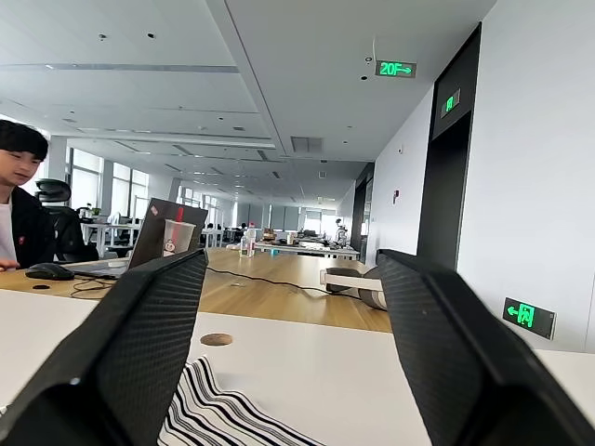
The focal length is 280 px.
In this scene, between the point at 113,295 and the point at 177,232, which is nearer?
the point at 113,295

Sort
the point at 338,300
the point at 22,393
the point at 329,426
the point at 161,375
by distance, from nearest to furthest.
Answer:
the point at 22,393 < the point at 161,375 < the point at 329,426 < the point at 338,300

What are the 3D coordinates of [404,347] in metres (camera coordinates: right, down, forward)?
(0.032, 0.031, 0.082)

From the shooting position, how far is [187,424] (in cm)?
22.8

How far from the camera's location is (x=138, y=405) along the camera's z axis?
0.064 metres

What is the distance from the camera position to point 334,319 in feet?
1.900

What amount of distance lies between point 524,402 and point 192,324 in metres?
0.085

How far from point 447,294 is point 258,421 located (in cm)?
23.2

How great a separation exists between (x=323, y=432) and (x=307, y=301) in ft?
1.551

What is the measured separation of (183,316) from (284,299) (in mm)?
637

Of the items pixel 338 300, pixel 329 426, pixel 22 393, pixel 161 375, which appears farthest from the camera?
pixel 338 300

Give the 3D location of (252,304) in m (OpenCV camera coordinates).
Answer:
(-0.099, 0.148, 0.647)

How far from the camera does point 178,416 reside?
0.236 metres

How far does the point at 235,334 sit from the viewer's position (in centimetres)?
43.6

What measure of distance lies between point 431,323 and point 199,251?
7.5cm

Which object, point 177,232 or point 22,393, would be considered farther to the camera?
point 177,232

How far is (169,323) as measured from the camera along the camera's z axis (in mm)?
77

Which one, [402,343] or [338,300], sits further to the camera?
[338,300]

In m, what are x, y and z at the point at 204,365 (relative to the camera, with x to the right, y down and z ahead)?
(-0.103, 0.143, 0.322)

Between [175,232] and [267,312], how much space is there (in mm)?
418

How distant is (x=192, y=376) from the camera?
298mm

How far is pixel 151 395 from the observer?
0.068 m

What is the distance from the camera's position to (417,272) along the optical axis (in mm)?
73
